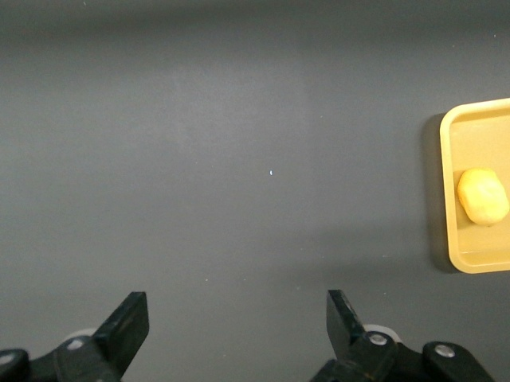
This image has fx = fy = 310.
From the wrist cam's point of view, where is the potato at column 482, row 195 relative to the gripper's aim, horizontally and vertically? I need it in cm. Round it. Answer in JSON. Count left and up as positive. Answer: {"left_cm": -33, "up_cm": 4}
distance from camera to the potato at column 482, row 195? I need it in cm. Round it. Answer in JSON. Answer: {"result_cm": 43}
